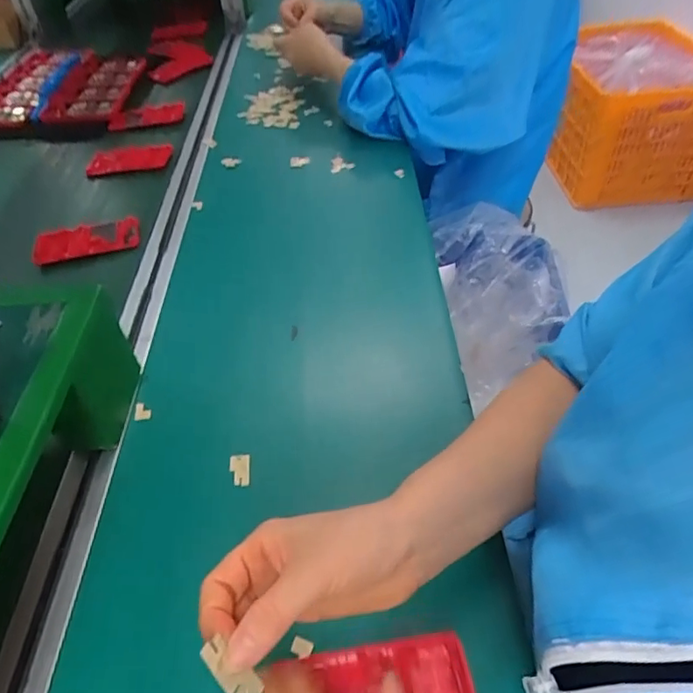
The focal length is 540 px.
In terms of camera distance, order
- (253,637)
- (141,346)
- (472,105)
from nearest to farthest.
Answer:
(253,637), (141,346), (472,105)

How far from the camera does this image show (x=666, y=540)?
228 mm

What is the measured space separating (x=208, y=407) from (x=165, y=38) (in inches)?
33.36

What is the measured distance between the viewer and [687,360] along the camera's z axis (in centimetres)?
24.8

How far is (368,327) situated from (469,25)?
0.595 metres

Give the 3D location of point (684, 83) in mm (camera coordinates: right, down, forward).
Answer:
(980, -762, 1566)

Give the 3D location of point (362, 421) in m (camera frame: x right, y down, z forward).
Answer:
(0.039, 0.179, 1.296)

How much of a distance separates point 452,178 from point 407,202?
11.9 cm

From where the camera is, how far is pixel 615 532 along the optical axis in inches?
10.00

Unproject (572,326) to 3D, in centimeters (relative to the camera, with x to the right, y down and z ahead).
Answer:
(16.2, -1.4, 38.6)

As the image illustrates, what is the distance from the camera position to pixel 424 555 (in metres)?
0.288

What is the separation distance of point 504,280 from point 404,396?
1.789 ft

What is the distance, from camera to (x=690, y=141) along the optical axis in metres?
1.665

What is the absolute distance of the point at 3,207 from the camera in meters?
0.951

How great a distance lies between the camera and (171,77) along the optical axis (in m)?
1.053

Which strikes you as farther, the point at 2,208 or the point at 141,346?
the point at 2,208

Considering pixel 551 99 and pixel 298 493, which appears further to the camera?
pixel 298 493

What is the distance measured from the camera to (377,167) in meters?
0.796

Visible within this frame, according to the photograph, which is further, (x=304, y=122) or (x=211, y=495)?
(x=211, y=495)

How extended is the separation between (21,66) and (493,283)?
102.8cm

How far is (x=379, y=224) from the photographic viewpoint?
936mm

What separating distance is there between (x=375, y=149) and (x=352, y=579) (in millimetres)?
671

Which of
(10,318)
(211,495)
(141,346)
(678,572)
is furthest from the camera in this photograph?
(211,495)
